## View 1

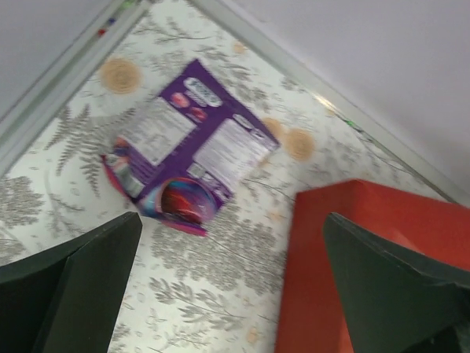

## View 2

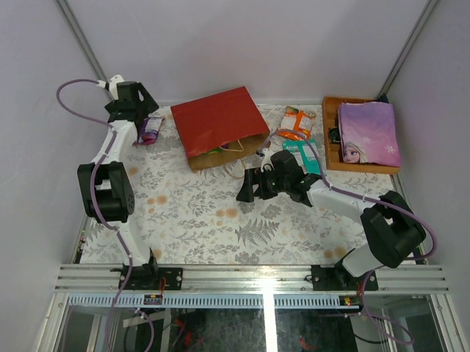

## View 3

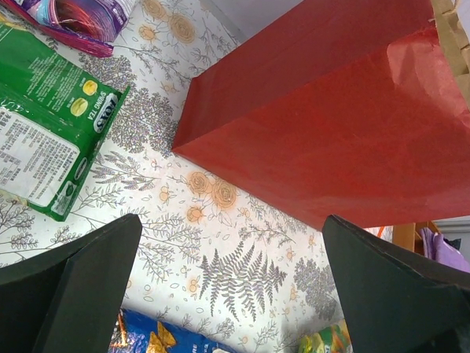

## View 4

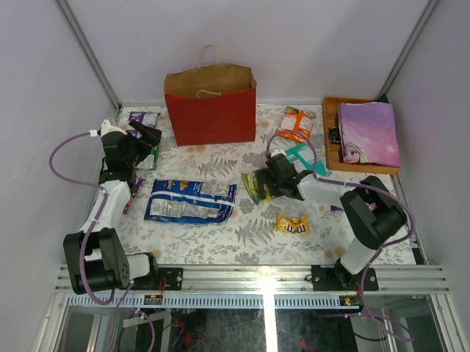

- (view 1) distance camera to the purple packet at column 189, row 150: 302 mm
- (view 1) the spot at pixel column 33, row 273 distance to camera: 77 mm
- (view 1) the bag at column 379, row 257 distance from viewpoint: 94 mm
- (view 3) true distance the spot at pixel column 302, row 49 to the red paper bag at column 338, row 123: 65 mm
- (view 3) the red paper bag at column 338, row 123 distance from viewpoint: 239 mm
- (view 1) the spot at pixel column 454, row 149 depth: 370 mm
